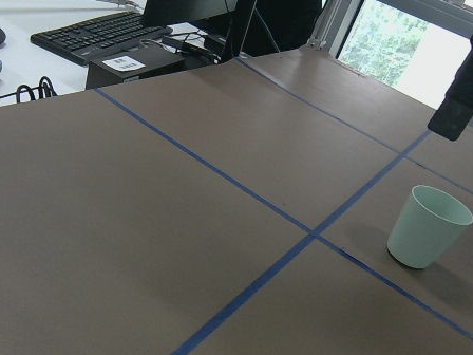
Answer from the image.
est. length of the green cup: 10.3 cm.
